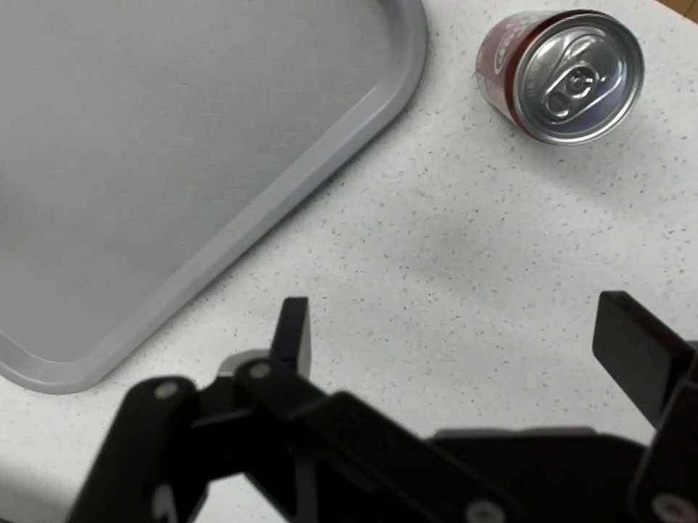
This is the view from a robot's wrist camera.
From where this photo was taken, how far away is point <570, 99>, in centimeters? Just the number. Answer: 22.2
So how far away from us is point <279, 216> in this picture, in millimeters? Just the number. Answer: 363
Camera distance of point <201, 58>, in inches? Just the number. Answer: 13.3
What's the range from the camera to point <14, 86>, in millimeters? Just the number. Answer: 354
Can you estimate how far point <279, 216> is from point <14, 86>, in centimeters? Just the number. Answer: 19.3
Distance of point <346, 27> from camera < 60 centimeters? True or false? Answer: true
